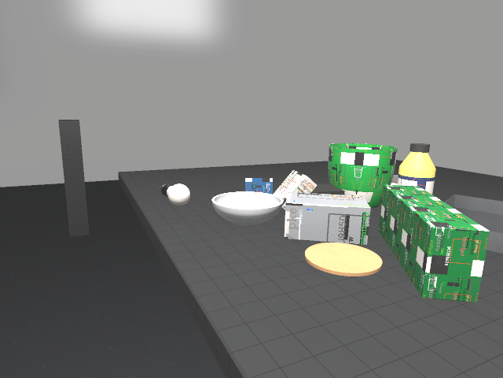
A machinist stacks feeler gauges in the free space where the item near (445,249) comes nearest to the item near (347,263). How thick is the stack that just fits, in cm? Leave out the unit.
2
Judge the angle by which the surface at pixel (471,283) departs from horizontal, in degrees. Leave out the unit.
90
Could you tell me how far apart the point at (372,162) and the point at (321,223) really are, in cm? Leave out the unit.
22
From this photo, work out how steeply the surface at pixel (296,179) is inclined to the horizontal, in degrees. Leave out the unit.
50
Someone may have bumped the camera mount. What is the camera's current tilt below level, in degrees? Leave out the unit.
12
